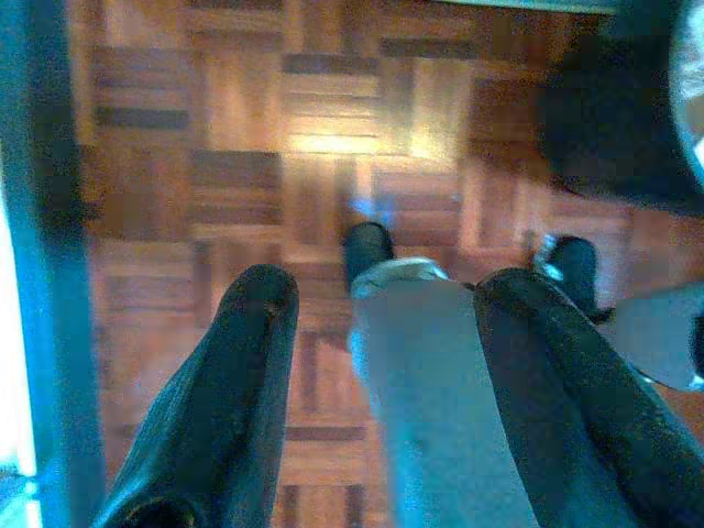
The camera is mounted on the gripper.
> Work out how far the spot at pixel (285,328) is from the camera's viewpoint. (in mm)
79 millimeters
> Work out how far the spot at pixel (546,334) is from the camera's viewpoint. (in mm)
76 millimeters
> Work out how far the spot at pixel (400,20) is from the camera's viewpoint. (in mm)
580 millimeters
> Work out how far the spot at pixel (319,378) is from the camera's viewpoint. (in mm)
648 millimeters
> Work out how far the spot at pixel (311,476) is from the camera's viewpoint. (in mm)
673 millimeters
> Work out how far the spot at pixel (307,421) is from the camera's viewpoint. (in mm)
656 millimeters
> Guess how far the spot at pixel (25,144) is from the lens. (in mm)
507 millimeters
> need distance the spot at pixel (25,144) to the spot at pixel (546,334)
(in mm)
611 millimeters
